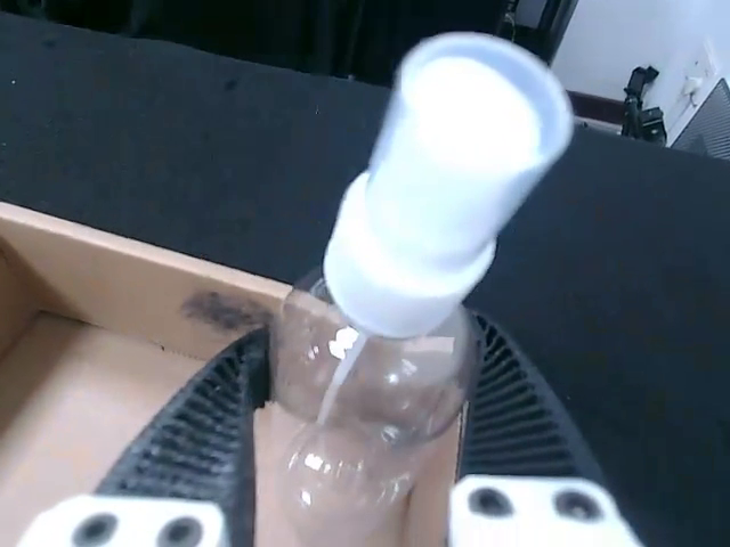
Is the spot at pixel (724, 377) less than 0.1 meters out from the lens?
1: Yes
2: No
2: No
Camera-to-spot at pixel (310, 122) range?
1: 0.43 meters
2: 0.18 meters
3: 0.28 meters
3: 0.28 meters
How far into the scene is the spot at pixel (160, 59), counting from the camera?
1: 0.05 meters
2: 0.17 meters
3: 0.10 meters
4: 0.30 meters
4: 0.30 meters
Compute the depth of the spot at pixel (660, 264) in camera coordinates.
1: 0.51 meters
2: 2.39 meters
3: 0.23 meters
4: 1.10 meters
3: 0.23 meters
